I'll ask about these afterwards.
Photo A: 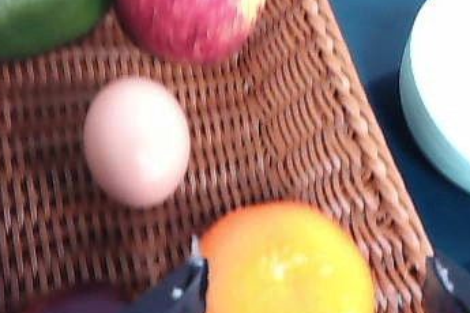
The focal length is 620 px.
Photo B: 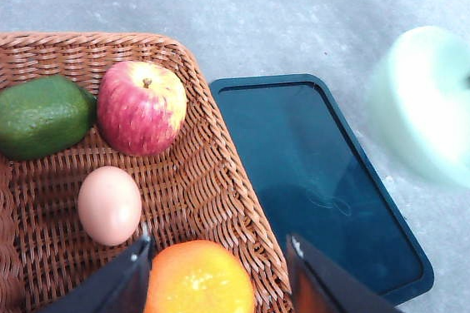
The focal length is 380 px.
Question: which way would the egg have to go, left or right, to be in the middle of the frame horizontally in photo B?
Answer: right

